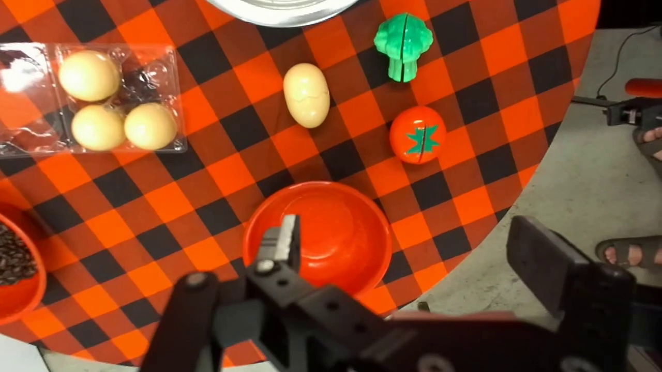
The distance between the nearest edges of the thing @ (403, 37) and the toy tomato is 1.1 inches.
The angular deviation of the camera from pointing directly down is 22 deg.
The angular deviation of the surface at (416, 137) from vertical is 72 deg.
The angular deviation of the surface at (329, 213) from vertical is 88 deg.
